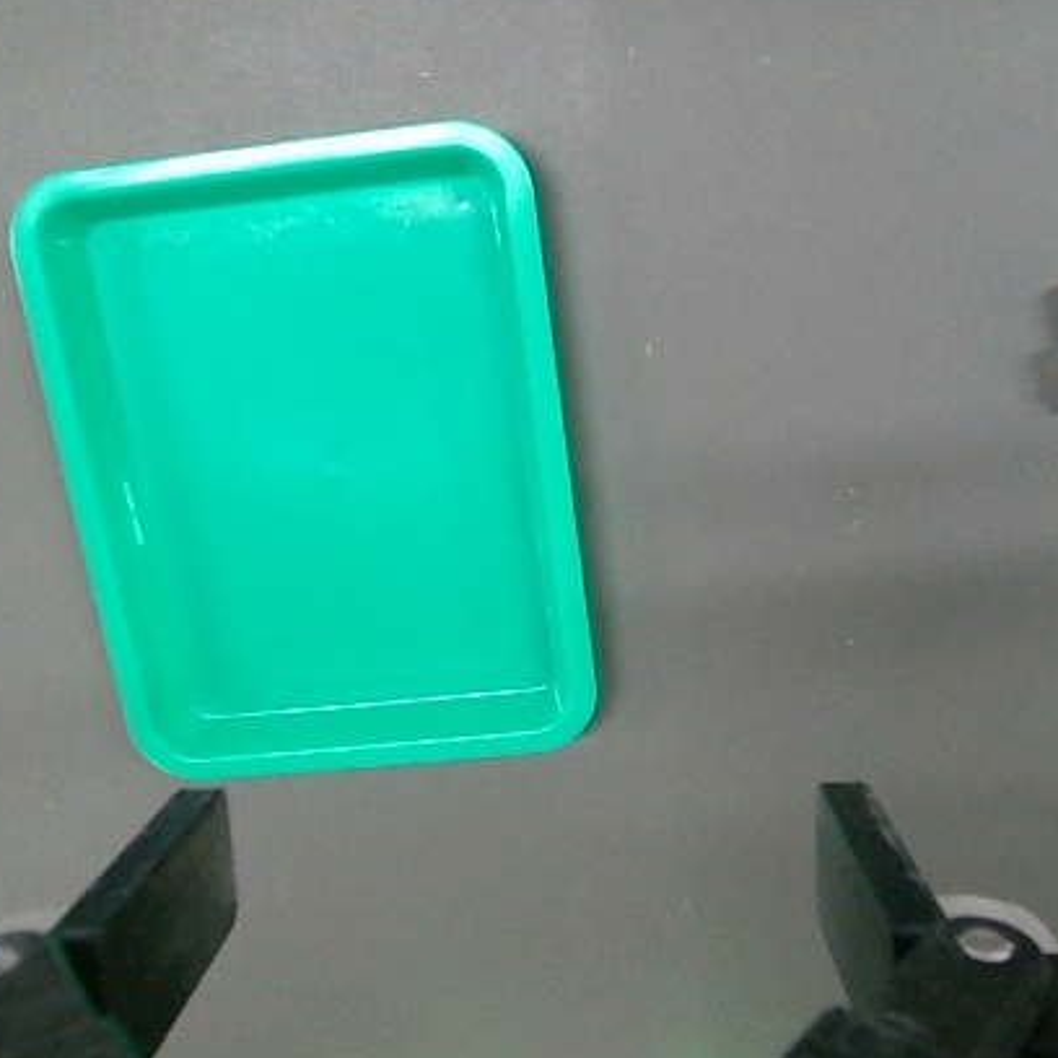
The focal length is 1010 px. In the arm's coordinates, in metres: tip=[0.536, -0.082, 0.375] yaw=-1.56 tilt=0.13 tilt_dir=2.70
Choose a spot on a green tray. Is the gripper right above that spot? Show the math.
Green tray: at (291, 343)
Going straight down, the gripper lands at: (612, 444)
Gap right in the picture ≈ -0.170 m
Gap up in the picture ≈ 0.057 m
Picture right, in the arm's axes = (cos(yaw), sin(yaw)) = (cos(-1.56), sin(-1.56)) = (0.011, -1.000)
Picture up, in the arm's axes = (-sin(yaw), cos(yaw)) = (1.000, 0.011)
Move = gap right · picture right + gap up · picture up = -0.170 · (0.011, -1.000) + 0.057 · (1.000, 0.011) = (0.055, 0.171) m
Target = tip + move = (0.536, -0.082) + (0.055, 0.171) = (0.591, 0.089) m
Distance to move = √(0.055² + 0.171²) = 0.180 m
Lined up (within 0.02 m)? 0.180 ≥ 0.02, so no
